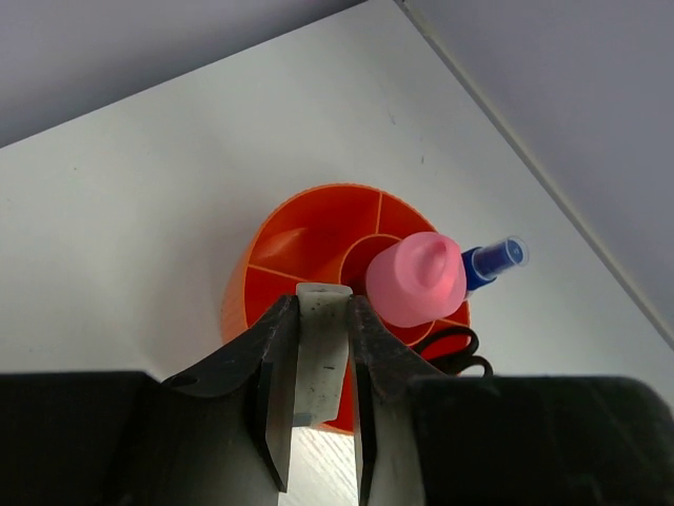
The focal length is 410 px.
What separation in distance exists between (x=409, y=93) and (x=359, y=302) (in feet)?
1.26

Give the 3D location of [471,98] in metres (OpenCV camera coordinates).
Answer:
(0.161, -0.196, 0.501)

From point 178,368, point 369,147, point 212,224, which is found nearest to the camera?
point 178,368

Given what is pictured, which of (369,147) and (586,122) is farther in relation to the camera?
(586,122)

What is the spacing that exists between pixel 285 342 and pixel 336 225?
211 millimetres

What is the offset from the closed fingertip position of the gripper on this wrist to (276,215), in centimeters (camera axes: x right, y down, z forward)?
(-3.0, -4.1, 8.6)

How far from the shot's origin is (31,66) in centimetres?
26.9

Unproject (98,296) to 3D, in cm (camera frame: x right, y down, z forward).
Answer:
(-15.5, 2.4, 26.2)

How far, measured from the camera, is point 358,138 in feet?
1.32

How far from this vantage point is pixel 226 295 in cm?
25.7

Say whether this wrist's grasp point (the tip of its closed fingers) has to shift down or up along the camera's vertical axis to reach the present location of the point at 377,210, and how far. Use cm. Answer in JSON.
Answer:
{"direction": "up", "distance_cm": 4.9}

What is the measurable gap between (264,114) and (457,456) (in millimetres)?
370

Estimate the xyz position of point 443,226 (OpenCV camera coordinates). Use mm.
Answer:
(104, -33, 412)

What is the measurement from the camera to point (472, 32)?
0.49 metres

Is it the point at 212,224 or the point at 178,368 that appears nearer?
the point at 178,368

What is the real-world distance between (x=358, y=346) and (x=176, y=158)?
272 millimetres

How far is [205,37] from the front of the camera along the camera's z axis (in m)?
0.36

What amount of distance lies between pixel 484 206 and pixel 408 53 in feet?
0.66

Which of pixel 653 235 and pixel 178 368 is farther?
pixel 653 235

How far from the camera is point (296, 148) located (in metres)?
0.37

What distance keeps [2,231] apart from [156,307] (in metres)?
0.10

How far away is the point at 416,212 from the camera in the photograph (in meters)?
0.28

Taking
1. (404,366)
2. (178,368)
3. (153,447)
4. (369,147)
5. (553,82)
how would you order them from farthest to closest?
(553,82)
(369,147)
(178,368)
(404,366)
(153,447)

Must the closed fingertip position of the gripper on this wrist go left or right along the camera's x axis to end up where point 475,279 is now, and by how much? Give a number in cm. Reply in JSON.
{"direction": "right", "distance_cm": 7.9}

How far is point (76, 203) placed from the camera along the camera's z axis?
274 mm

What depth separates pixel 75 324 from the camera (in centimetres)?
25.2

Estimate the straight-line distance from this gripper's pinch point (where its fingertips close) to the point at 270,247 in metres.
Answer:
0.16
